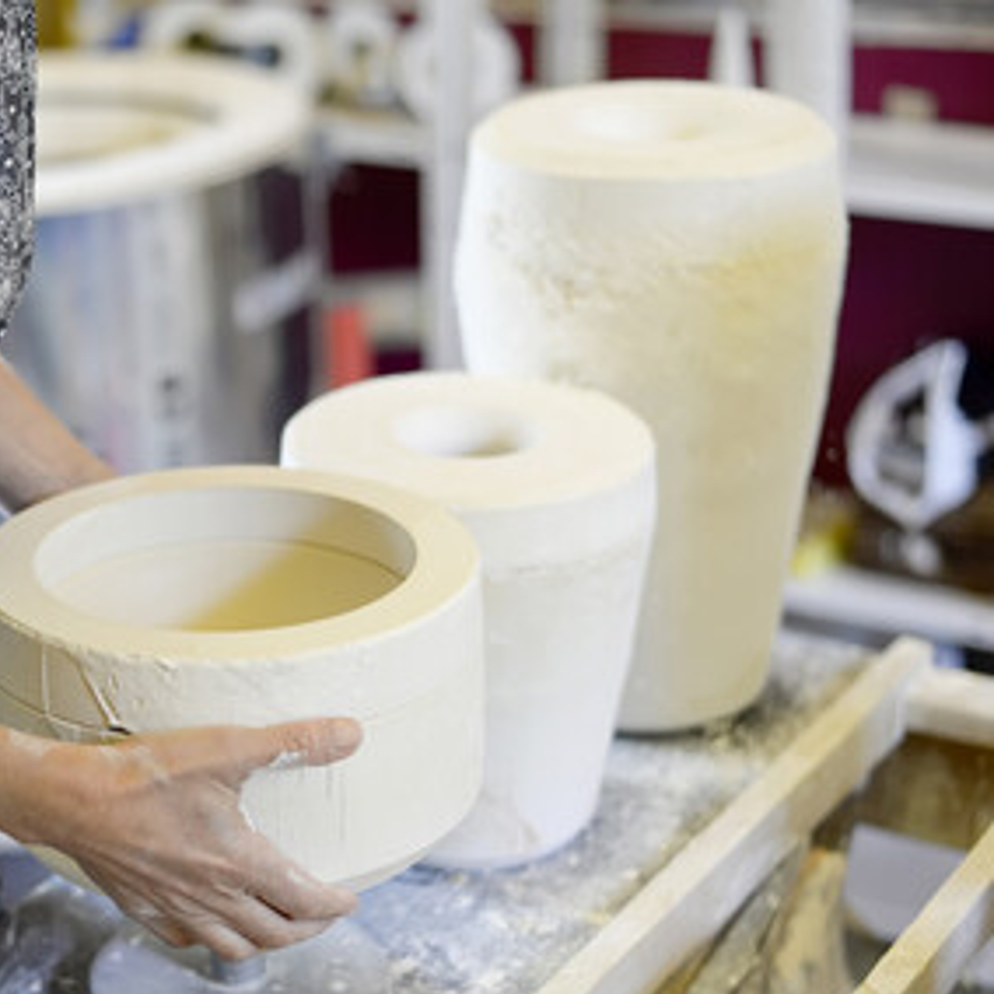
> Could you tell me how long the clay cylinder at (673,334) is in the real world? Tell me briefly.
Maybe 0.40 meters.
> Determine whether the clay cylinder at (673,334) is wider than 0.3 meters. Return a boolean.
false
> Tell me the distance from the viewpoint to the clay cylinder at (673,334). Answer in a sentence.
It's about 2.07 meters away.
